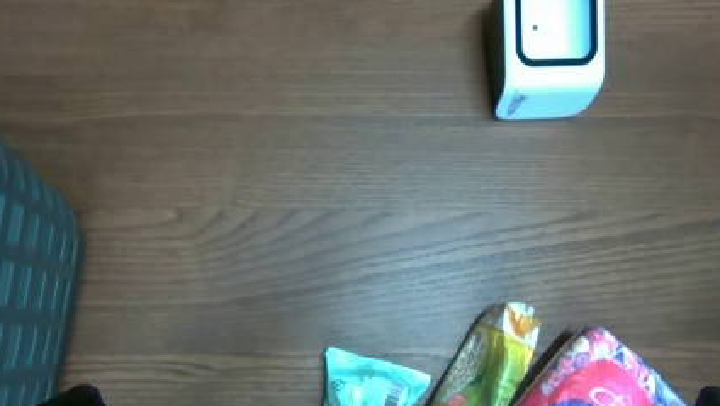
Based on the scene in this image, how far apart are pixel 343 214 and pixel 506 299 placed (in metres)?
0.163

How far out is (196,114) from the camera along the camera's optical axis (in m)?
0.511

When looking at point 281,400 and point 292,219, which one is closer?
point 281,400

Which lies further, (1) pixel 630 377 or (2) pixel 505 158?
(2) pixel 505 158

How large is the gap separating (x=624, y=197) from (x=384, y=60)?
262mm

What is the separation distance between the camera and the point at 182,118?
20.07 inches

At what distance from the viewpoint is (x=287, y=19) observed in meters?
0.539

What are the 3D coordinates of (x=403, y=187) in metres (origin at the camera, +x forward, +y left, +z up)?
(0.501, -0.040, 0.014)

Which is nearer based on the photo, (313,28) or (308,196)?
(308,196)

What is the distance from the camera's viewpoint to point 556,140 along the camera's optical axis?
1.701 feet

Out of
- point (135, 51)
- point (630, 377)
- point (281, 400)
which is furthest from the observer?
point (135, 51)

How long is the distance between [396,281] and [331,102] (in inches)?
6.92

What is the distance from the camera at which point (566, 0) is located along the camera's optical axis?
46.4cm

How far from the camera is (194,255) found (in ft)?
1.570

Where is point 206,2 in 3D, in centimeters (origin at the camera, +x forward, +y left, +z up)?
(54.1, 14.6, 19.1)

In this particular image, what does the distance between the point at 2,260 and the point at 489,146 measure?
388 mm

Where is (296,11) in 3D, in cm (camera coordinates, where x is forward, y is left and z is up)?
(54.2, 6.0, 18.5)

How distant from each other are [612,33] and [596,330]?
1.005 feet

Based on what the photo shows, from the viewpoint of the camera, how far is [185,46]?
52.8 cm

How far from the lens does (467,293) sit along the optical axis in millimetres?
478

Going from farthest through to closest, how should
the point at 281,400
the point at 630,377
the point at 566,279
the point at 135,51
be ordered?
the point at 135,51 → the point at 566,279 → the point at 281,400 → the point at 630,377

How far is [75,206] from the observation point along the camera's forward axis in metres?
0.485

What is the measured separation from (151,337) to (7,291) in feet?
0.462
